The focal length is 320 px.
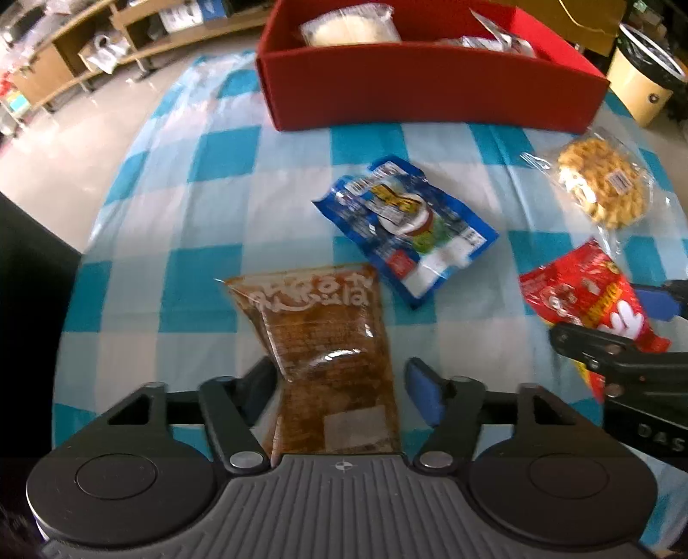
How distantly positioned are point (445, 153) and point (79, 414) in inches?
12.83

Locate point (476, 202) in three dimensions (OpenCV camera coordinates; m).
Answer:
(0.087, -0.058, 0.193)

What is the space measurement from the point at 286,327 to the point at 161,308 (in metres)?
0.10

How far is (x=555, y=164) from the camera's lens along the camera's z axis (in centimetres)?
20.2

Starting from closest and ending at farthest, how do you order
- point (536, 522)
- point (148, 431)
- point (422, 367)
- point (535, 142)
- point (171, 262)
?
point (536, 522), point (148, 431), point (422, 367), point (171, 262), point (535, 142)

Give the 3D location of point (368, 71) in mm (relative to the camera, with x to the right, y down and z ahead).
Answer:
(16, -146, 177)

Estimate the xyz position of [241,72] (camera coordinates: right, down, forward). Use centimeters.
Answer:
(-10.9, -23.2, 27.2)

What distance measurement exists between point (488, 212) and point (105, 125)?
3.727 ft

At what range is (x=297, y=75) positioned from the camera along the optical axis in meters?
0.18

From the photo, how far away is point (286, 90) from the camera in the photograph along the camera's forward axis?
18.8 cm

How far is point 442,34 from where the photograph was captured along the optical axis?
0.899ft

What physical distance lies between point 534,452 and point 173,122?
34.4 centimetres

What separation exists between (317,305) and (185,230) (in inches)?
4.79

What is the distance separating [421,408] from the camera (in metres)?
0.12

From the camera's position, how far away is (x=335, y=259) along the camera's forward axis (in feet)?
0.60

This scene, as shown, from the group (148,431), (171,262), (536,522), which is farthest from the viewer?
(171,262)

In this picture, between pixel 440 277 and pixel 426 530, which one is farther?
pixel 440 277

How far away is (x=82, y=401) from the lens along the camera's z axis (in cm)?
16.2

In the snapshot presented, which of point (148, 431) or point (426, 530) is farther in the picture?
point (148, 431)

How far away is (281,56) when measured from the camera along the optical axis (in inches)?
6.36

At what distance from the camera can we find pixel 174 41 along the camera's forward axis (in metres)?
0.66

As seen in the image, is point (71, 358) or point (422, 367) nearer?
point (422, 367)

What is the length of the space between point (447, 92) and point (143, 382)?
284 mm
